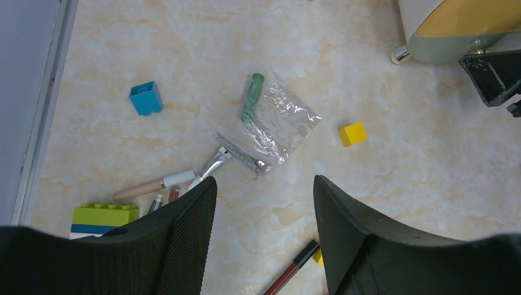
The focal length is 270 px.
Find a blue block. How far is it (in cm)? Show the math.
Position in the image: (145, 98)
Edge pixels: (141, 85), (149, 113)
Span in pixels = √((149 - 141)² + (113 - 85)²) = 29 px
Actual span ≈ 3.9 cm
Distance = focal length × actual span / span in pixels = 270 × 3.9 / 29 = 36.3 cm
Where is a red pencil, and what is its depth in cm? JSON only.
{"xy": [306, 253], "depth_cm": 33.7}
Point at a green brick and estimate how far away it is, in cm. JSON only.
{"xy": [94, 213], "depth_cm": 30.7}
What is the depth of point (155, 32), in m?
0.381
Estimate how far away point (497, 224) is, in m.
0.370
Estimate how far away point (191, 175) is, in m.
0.343
